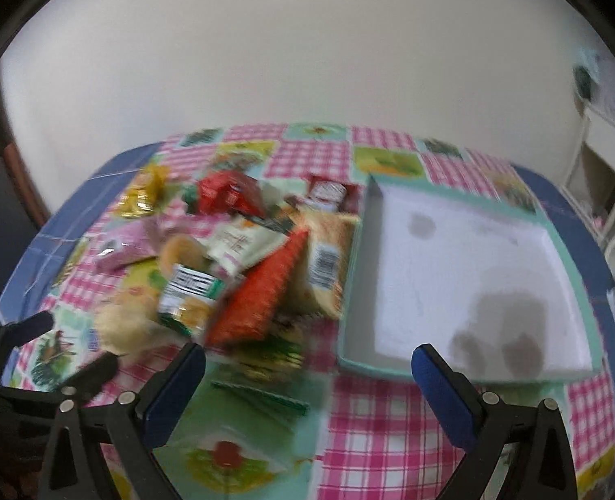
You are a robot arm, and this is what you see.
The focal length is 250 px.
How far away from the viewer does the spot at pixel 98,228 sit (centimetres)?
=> 30.1
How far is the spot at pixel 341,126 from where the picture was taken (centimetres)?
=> 45.6
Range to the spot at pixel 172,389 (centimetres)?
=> 6.7
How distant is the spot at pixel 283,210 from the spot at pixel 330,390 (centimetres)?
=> 20.5
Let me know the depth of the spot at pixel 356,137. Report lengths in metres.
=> 0.423
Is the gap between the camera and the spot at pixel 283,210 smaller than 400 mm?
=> Yes.
